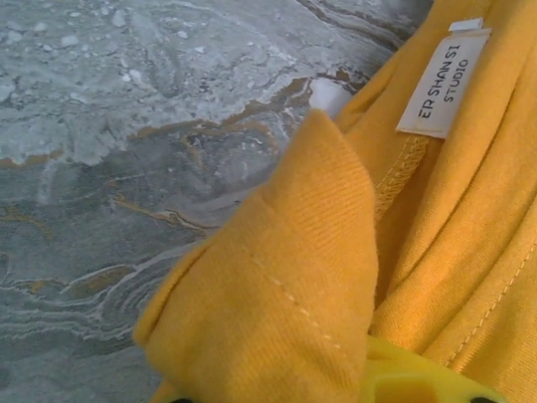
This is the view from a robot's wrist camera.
- If I add a logo on one half, which half makes it overlap the part of the cloth @ (478, 249), left or right?
- right
- To slide the cloth @ (478, 249) toward the centre of the photo, which side of it should I push, right or left?
- right
